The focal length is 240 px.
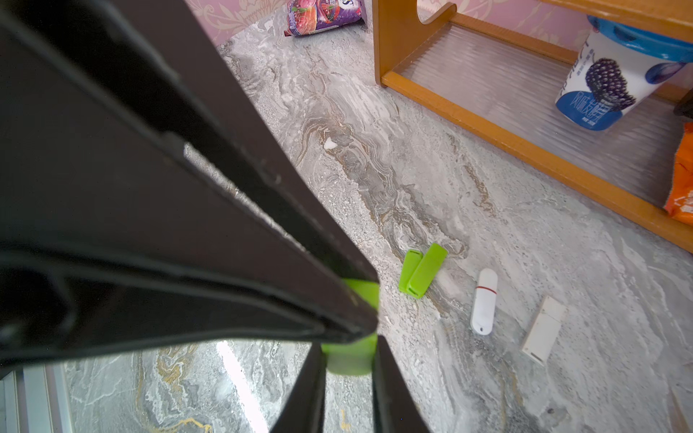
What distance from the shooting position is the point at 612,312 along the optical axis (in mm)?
219

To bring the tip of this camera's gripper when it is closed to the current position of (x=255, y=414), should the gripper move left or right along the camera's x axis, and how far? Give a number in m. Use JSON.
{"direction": "left", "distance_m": 0.085}

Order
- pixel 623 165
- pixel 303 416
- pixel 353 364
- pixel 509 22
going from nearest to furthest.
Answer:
pixel 303 416 → pixel 353 364 → pixel 623 165 → pixel 509 22

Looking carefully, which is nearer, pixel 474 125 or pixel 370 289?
pixel 370 289

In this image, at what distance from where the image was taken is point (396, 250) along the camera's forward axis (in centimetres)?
27.1

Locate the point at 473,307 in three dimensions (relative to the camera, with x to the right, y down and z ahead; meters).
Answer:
(0.121, 0.084, 0.231)

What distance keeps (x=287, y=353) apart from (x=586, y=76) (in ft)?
1.329

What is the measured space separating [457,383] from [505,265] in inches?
4.59

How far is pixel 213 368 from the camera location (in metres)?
0.244

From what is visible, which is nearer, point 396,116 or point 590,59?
point 590,59

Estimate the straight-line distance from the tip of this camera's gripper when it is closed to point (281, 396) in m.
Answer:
0.181

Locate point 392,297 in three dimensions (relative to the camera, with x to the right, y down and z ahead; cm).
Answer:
(4.8, 8.2, 25.0)

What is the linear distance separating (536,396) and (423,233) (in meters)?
0.158

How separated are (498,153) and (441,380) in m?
0.252

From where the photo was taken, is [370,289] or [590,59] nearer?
[370,289]

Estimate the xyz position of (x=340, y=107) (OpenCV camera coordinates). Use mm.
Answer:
(-9, -153, 379)

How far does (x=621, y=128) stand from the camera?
286mm

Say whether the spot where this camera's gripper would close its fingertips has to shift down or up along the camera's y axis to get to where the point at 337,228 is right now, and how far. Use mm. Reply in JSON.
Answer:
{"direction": "up", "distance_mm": 47}

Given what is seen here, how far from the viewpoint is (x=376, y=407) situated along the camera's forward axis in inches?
2.44

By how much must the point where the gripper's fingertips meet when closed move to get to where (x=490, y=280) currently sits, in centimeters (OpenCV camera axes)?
(14.0, 1.1, 14.3)

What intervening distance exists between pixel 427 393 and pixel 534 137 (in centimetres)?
29.3

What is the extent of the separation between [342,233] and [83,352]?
0.193ft

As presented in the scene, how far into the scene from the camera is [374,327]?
0.060 metres

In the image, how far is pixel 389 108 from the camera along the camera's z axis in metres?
0.366

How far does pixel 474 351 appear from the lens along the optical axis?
8.70 inches

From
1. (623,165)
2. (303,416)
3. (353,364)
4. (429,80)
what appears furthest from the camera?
(429,80)

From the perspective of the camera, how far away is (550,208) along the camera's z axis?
0.268 metres
